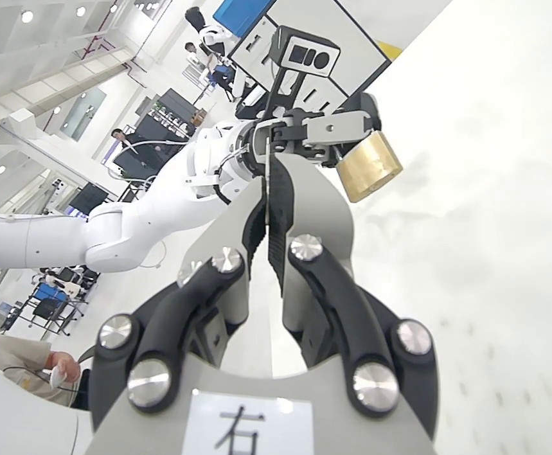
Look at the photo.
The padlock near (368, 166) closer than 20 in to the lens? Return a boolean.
true

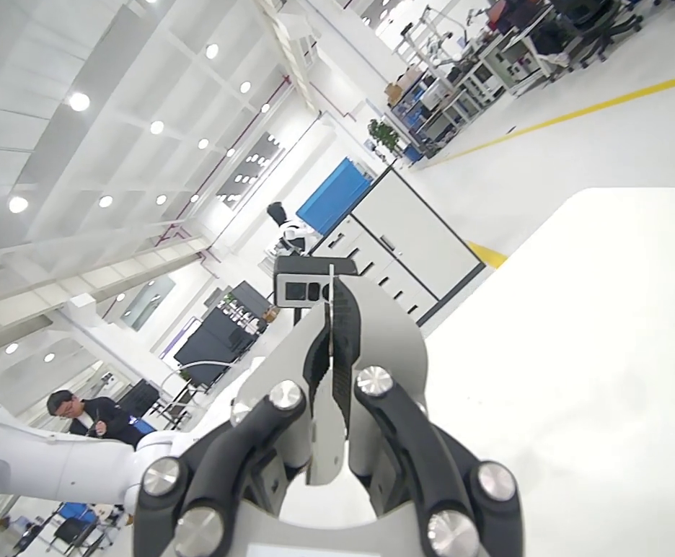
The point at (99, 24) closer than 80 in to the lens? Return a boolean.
false

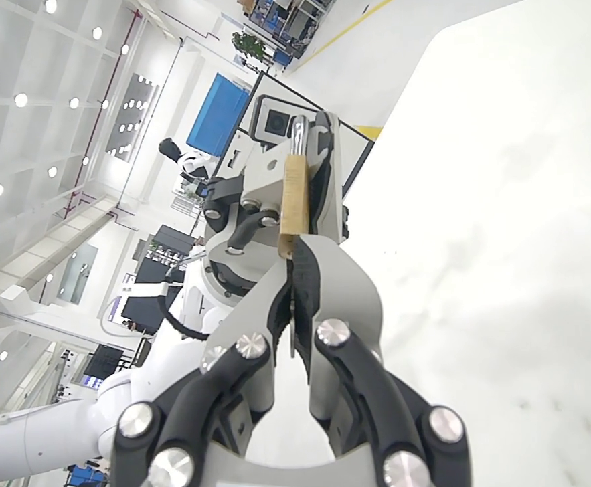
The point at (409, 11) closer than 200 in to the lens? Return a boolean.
true

